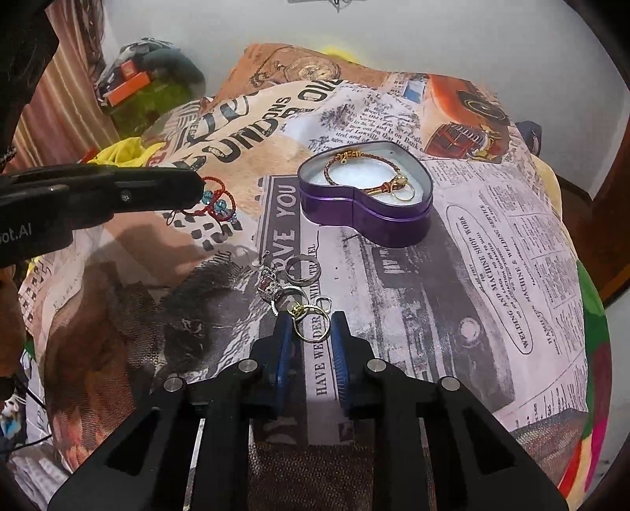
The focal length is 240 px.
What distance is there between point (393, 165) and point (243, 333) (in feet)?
0.554

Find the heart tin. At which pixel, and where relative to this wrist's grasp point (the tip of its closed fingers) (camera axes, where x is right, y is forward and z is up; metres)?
(365, 220), offset (0.038, 0.027, 0.063)

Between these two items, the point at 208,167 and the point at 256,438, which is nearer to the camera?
the point at 256,438

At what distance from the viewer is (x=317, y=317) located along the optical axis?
130 millimetres

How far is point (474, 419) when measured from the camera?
0.047 m

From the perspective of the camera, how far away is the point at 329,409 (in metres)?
0.095

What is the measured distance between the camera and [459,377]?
0.312ft

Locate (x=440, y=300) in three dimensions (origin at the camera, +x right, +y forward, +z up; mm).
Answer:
(78, 126, -23)

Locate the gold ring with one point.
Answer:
(312, 324)

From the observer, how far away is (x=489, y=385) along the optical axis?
0.087 m

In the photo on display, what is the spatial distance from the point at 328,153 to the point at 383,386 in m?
0.182

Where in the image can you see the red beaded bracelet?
(215, 199)

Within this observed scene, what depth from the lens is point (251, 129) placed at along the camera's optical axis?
0.758 ft

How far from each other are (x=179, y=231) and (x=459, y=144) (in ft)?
1.067

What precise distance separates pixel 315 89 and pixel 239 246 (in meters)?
0.276

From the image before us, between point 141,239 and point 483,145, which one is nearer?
point 141,239

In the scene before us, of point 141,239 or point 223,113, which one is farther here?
point 223,113

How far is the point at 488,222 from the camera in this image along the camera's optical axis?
0.160 m

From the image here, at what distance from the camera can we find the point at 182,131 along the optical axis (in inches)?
11.81

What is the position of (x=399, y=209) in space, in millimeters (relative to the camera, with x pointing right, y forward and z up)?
(55, 136, 30)
